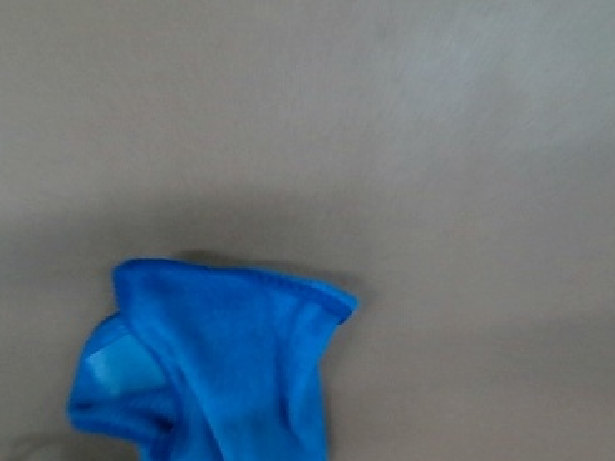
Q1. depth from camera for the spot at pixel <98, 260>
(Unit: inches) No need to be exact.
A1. Roughly 11in.

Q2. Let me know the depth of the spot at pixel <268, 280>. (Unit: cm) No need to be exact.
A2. Roughly 26cm.

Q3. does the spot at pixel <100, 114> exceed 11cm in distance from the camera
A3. Yes.

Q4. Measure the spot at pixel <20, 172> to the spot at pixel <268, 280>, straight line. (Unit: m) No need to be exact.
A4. Roughly 0.12m.

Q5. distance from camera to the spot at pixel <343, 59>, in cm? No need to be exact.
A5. Roughly 27cm.

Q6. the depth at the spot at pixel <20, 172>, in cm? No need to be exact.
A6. Roughly 27cm.

